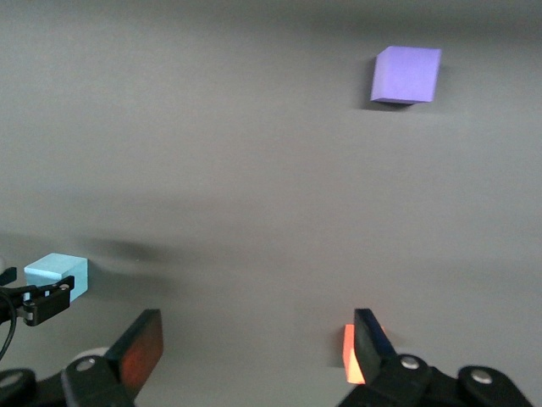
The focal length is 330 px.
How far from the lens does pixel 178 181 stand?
0.505 m

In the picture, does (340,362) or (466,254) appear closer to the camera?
(466,254)

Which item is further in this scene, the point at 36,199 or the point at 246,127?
the point at 36,199

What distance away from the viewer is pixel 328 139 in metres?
0.474

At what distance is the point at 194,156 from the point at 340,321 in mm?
356

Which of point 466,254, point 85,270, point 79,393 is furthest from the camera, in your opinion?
point 85,270

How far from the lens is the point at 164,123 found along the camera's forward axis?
0.485 metres

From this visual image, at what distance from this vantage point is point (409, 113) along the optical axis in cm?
45.8

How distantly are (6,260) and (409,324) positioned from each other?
693 millimetres

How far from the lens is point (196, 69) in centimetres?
46.3

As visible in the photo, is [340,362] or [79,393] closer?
[79,393]

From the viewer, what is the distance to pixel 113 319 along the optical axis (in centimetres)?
57.3

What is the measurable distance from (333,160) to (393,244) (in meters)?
0.161

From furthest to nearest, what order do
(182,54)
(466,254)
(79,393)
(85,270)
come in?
(85,270), (466,254), (182,54), (79,393)

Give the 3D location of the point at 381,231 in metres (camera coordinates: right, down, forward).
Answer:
(0.166, 0.042, 0.502)

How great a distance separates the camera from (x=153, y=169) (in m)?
0.503

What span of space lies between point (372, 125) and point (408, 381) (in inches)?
16.42

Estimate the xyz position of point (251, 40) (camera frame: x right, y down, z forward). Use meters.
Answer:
(-0.030, -0.226, 0.449)

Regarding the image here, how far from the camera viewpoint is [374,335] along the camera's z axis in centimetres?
12.4

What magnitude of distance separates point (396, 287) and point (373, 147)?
225 millimetres

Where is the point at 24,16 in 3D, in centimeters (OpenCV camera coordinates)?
(-35.3, -26.7, 46.2)

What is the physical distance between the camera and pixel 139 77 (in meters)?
0.471

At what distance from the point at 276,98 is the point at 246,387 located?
0.498 m
